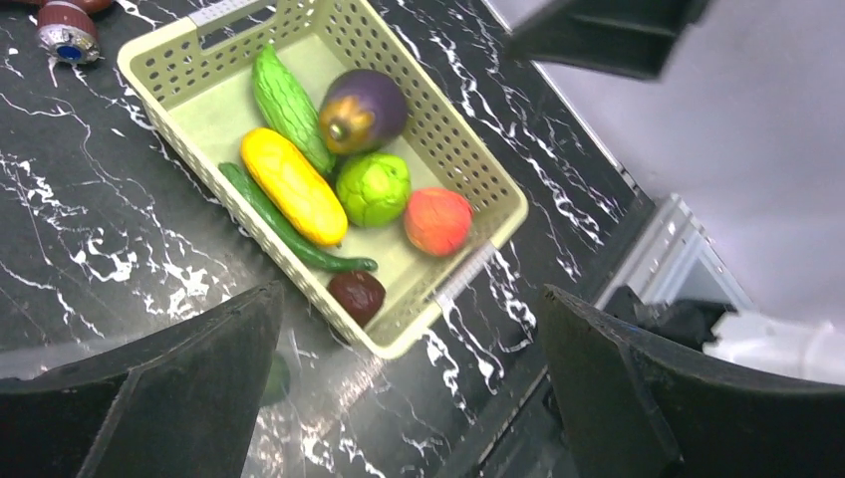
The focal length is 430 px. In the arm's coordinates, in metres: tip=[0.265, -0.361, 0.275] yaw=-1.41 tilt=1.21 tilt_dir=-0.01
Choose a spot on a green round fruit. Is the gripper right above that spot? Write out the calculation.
Green round fruit: at (374, 187)
Going straight down, the gripper lands at: (289, 341)
Error right in the image ≈ 0.050 m
Error up in the image ≈ 0.127 m
Image right, in the arm's axes = (cos(yaw), sin(yaw)) = (cos(-1.41), sin(-1.41)) = (0.160, -0.987)
Image up, in the arm's axes = (-sin(yaw), cos(yaw)) = (0.987, 0.160)
Move = error right · image right + error up · image up = 0.050 · (0.160, -0.987) + 0.127 · (0.987, 0.160) = (0.133, -0.029) m
Target = tip + move = (0.265, -0.361) + (0.133, -0.029) = (0.398, -0.390) m
Distance to move = √(0.133² + (-0.029)²) = 0.136 m
Lined up (within 0.02 m)? 0.136 ≥ 0.02, so no
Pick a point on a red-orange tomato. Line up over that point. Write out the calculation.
Red-orange tomato: at (436, 221)
Going straight down, the gripper lands at: (289, 341)
Error right in the image ≈ 0.113 m
Error up in the image ≈ 0.107 m
Image right, in the arm's axes = (cos(yaw), sin(yaw)) = (cos(-1.41), sin(-1.41)) = (0.160, -0.987)
Image up, in the arm's axes = (-sin(yaw), cos(yaw)) = (0.987, 0.160)
Move = error right · image right + error up · image up = 0.113 · (0.160, -0.987) + 0.107 · (0.987, 0.160) = (0.124, -0.094) m
Target = tip + move = (0.265, -0.361) + (0.124, -0.094) = (0.389, -0.455) m
Distance to move = √(0.124² + (-0.094)²) = 0.156 m
Lined up before moving (within 0.02 m)? 0.156 ≥ 0.02, so no
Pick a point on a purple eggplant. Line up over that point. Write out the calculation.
Purple eggplant: at (360, 107)
Going straight down, the gripper lands at: (289, 341)
Error right in the image ≈ 0.020 m
Error up in the image ≈ 0.166 m
Image right, in the arm's axes = (cos(yaw), sin(yaw)) = (cos(-1.41), sin(-1.41)) = (0.160, -0.987)
Image up, in the arm's axes = (-sin(yaw), cos(yaw)) = (0.987, 0.160)
Move = error right · image right + error up · image up = 0.020 · (0.160, -0.987) + 0.166 · (0.987, 0.160) = (0.167, 0.007) m
Target = tip + move = (0.265, -0.361) + (0.167, 0.007) = (0.432, -0.354) m
Distance to move = √(0.167² + 0.007²) = 0.167 m
Lined up before moving (within 0.02 m)? 0.167 ≥ 0.02, so no
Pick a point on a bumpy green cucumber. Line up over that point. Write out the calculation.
Bumpy green cucumber: at (287, 105)
Going straight down, the gripper lands at: (289, 341)
Error right in the image ≈ -0.027 m
Error up in the image ≈ 0.199 m
Image right, in the arm's axes = (cos(yaw), sin(yaw)) = (cos(-1.41), sin(-1.41)) = (0.160, -0.987)
Image up, in the arm's axes = (-sin(yaw), cos(yaw)) = (0.987, 0.160)
Move = error right · image right + error up · image up = -0.027 · (0.160, -0.987) + 0.199 · (0.987, 0.160) = (0.192, 0.058) m
Target = tip + move = (0.265, -0.361) + (0.192, 0.058) = (0.457, -0.303) m
Distance to move = √(0.192² + 0.058²) = 0.201 m
Lined up before moving (within 0.02 m)? 0.201 ≥ 0.02, so no
